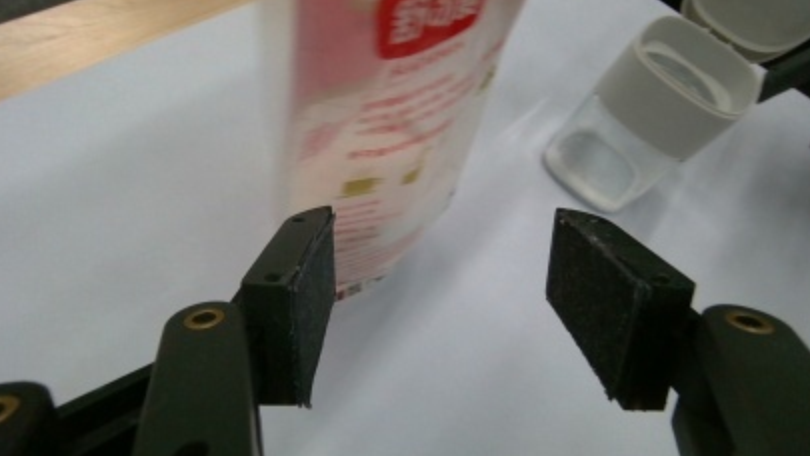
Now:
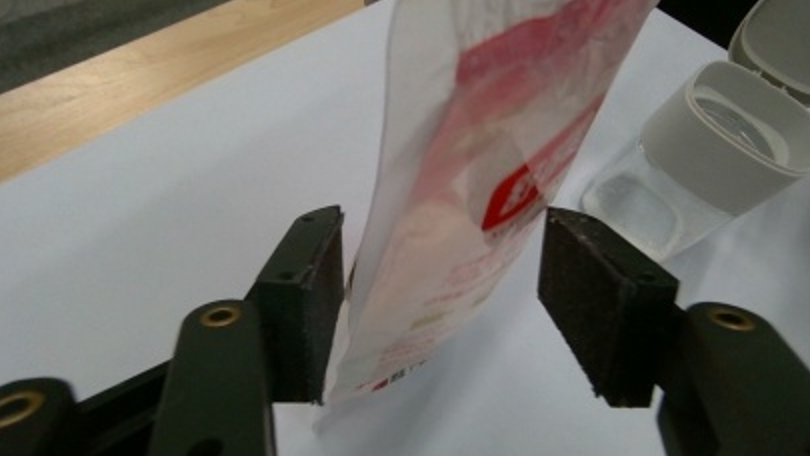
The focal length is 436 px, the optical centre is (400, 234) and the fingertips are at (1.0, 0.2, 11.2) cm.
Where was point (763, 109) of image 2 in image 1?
[707, 61]
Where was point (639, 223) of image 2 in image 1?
[598, 176]
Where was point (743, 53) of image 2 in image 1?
[694, 10]
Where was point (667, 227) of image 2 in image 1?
[623, 179]
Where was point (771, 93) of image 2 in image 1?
[716, 47]
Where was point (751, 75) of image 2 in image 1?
[700, 31]
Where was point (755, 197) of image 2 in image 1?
[699, 141]
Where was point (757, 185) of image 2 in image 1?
[701, 130]
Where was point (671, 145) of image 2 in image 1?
[626, 98]
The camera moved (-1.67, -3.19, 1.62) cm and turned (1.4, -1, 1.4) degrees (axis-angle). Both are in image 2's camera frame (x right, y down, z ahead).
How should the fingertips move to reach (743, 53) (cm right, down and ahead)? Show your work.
In image 1: (694, 10)
Lens distortion: small
Corrected for the turn = (694, 10) rotated by (-1.4, 1, -1.4) degrees = (696, 14)
Shift in x = 696 - 743 = -47 px
Pixels from centre = 696 - 400 = 296 px
Depth = (focal length * move right - pixels from centre * move ahead) / shift = (436 * (-1.67) - 296 * 1.62) / (-47) = (-728.12 - 479.52) / (-47) = -1207.64 / (-47) = 25.7 cm
Right of the camera: about 20.5 cm
Down from the camera: about -10.8 cm
From the fingertips = (right, down, depth) - fingertips = (20.5, -10.8, 25.7) - (1.0, 0.2, 11.2) = (19.5, -11.0, 14.5) cm
Between the fingers? no
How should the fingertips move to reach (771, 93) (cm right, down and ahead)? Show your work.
In image 1: (716, 47)
Lens distortion: small
Corrected for the turn = (716, 47) rotated by (-1.4, 1, -1.4) degrees = (720, 49)
Shift in x = 720 - 771 = -51 px
Pixels from centre = 720 - 400 = 320 px
Depth = (focal length * move right - pixels from centre * move ahead) / shift = (436 * (-1.67) - 320 * 1.62) / (-51) = (-728.12 - 518.4) / (-51) = -1246.52 / (-51) = 24.4 cm
Right of the camera: about 21.0 cm
Down from the camera: about -8.0 cm
From the fingertips = (right, down, depth) - fingertips = (21.0, -8.0, 24.4) - (1.0, 0.2, 11.2) = (20.0, -8.2, 13.2) cm
Between the fingers? no
